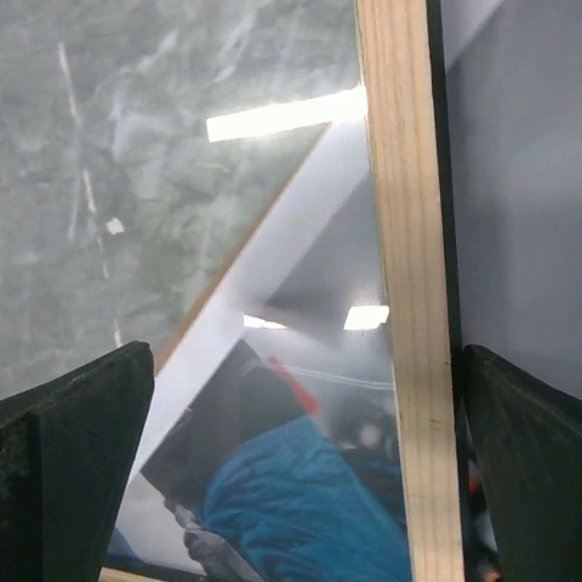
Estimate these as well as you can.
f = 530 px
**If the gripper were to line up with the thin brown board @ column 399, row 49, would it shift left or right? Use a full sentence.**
Horizontally, the thin brown board @ column 399, row 49 is offset from the gripper to the right.

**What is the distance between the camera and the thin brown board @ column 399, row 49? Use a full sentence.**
The distance from the camera to the thin brown board @ column 399, row 49 is 4.8 inches.

